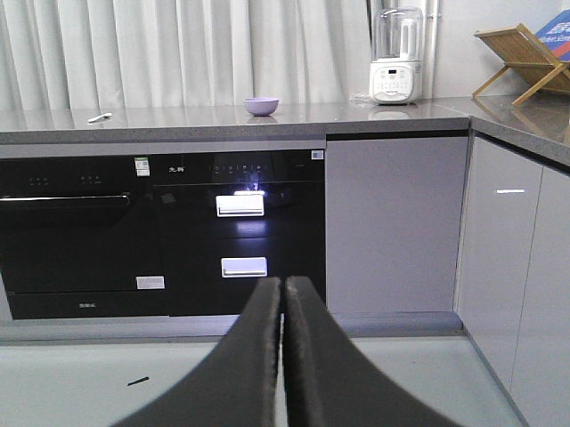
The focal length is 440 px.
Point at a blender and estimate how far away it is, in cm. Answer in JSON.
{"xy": [396, 58], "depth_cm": 176.4}
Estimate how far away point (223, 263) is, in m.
1.59
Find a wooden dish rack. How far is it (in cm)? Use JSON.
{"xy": [521, 58], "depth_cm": 166.2}
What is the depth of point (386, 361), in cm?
153.8
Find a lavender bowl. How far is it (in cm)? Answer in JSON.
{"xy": [260, 106], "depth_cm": 155.1}
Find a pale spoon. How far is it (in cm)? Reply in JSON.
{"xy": [99, 118], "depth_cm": 166.5}
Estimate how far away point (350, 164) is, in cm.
145.7
